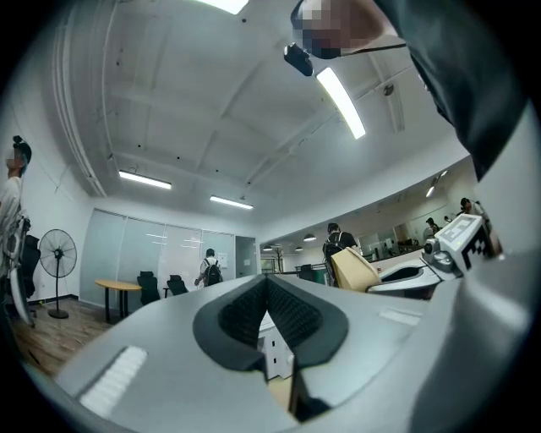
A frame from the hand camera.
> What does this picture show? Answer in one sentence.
It is a fisheye view from a gripper in a bright, white-walled room with several people, a standing fan, a round table and some dark chairs.
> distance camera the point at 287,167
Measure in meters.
About 3.48 metres.
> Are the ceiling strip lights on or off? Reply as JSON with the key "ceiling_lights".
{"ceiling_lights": "on"}
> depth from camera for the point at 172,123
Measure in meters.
About 1.94 metres.
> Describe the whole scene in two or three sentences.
A wide fisheye view looks past dark gripper jaws over a pale grey surface into a large white room with strip lights on the ceiling. A standing fan, a wooden-topped round table and dark chairs are on the left, near a wall of glass panels. Several people are around the room, including one leaning in close at the top right with a blurred face.
